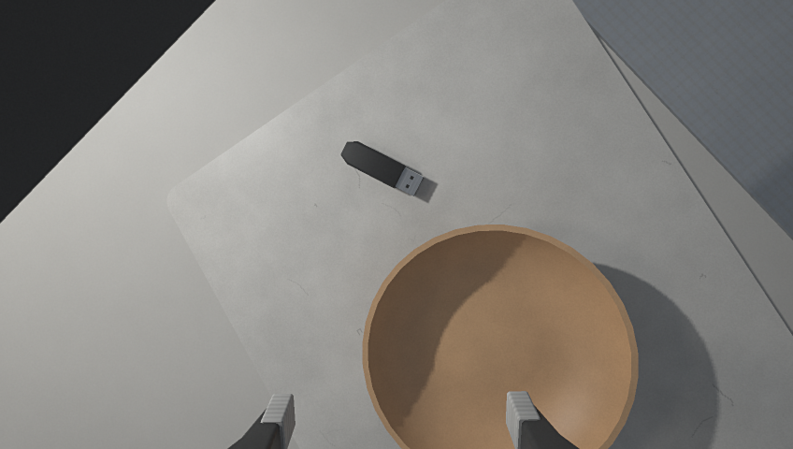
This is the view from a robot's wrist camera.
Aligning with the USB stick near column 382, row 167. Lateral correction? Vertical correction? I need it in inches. 0.4 inches left and 3.0 inches up to line up with the USB stick near column 382, row 167.
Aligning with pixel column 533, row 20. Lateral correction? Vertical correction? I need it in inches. 2.8 inches right and 6.1 inches up to line up with pixel column 533, row 20.
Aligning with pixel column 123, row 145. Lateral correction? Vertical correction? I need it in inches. 6.9 inches left and 3.4 inches up to line up with pixel column 123, row 145.
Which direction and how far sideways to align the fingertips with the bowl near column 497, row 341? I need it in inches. It comes to 2.1 inches right.
